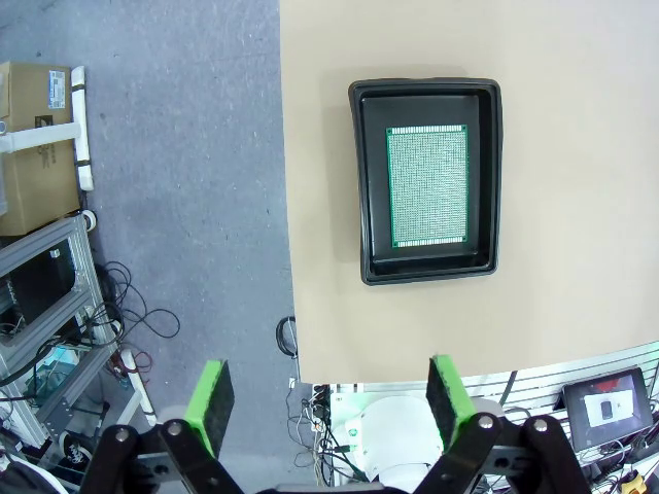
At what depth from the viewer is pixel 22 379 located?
109.1cm

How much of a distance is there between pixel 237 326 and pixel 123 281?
0.526 m

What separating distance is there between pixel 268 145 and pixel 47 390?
4.802 ft

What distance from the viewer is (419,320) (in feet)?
1.342

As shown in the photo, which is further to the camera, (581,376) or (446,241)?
(581,376)

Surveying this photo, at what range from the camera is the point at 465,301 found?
1.309ft

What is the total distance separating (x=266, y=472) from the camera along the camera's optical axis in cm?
182.1

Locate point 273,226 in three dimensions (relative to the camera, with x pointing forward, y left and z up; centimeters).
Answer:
(128.6, 19.7, 8.7)

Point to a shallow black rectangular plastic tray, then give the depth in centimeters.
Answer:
(365, 185), 32.1 centimeters

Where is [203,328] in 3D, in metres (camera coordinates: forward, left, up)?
(1.450, 0.521, -0.319)

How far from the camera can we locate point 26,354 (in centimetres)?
82.7

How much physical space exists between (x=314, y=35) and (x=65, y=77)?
50.69 inches

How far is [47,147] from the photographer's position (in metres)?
1.007

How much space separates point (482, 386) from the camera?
2.036 feet

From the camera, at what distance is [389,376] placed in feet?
1.437

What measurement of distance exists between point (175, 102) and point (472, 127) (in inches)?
43.61

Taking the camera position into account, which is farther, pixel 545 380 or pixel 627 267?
pixel 545 380

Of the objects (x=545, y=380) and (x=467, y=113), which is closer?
(x=467, y=113)
